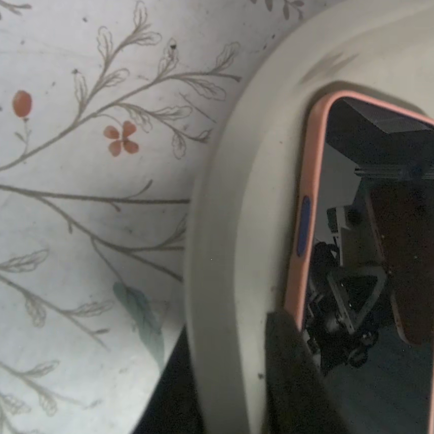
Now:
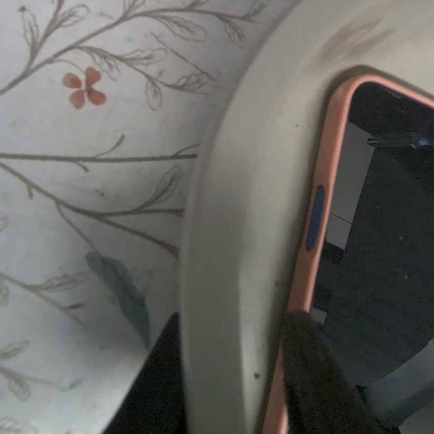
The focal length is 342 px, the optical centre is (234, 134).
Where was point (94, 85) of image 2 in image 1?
[130, 137]
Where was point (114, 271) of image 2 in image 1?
[136, 301]
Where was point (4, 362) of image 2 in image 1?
[37, 379]
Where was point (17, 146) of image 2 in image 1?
[63, 187]
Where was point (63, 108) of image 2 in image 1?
[102, 155]
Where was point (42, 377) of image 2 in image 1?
[68, 395]
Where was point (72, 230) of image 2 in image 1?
[102, 262]
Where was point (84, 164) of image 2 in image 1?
[117, 204]
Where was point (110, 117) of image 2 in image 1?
[141, 164]
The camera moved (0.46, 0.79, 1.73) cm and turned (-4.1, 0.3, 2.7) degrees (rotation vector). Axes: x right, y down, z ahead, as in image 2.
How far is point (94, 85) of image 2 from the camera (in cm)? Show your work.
Same point in image 1: (130, 137)
Lens distortion: small
Without the rotation = (130, 137) rotated by (4.1, -0.3, -2.7) degrees = (128, 117)
Shift in x = 128 − 94 = 34 px
Pixels from centre = 128 − 234 = -106 px
Depth = (focal length × move right − pixels from centre × move ahead) ÷ shift = (342 × 0.46 − (-106) × 1.73) ÷ 34 = (157.32 − (-183.38)) ÷ 34 = 340.7 ÷ 34 = 10.0 cm
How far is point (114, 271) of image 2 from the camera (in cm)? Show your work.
Same point in image 1: (136, 301)
Lens distortion: small, but non-square pixels can throw off triangulation
Depth by eye ≈ 10.5 cm
